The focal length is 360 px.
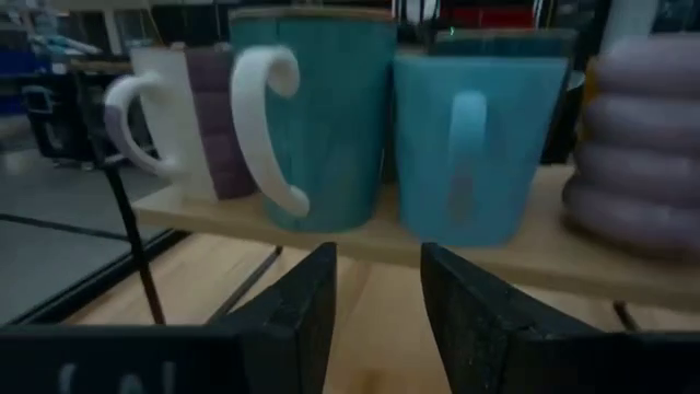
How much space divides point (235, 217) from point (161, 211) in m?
0.06

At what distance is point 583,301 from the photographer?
1.217ft

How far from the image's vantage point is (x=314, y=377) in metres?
0.07

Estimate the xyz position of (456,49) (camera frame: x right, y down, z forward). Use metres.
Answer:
(0.072, -0.104, 0.244)

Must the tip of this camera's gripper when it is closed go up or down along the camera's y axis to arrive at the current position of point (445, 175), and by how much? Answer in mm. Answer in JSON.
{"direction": "up", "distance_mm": 32}

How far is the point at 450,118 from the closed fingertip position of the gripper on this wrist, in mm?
91

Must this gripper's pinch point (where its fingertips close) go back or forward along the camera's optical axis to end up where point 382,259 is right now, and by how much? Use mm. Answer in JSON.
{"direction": "forward", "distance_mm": 97}

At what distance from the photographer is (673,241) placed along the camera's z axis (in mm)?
173

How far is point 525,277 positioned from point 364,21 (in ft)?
0.51

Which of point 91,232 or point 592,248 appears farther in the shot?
point 91,232

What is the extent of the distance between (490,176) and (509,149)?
0.052 feet

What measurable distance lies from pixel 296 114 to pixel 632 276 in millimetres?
188

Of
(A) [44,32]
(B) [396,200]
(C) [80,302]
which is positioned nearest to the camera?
(B) [396,200]

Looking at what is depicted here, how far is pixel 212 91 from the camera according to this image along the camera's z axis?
216 millimetres

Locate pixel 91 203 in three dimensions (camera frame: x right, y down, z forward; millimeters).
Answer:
(-1813, 18, 2427)

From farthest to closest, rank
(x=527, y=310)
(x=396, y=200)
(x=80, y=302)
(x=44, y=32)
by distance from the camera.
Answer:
(x=44, y=32) > (x=80, y=302) > (x=396, y=200) > (x=527, y=310)

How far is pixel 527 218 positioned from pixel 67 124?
3675mm

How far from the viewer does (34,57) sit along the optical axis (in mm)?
2926

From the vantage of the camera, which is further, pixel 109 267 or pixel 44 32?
pixel 44 32

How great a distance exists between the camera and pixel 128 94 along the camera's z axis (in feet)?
0.65

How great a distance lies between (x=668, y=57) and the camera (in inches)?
6.31

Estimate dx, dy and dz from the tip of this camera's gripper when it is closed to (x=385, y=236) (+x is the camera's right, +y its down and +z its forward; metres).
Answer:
(0.009, 0.003, 0.104)

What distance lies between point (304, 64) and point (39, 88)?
12.042 ft

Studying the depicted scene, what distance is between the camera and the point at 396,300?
1.226 ft

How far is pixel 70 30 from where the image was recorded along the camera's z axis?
3.07m

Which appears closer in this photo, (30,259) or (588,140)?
(588,140)

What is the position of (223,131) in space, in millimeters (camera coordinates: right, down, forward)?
(-84, -45, 230)
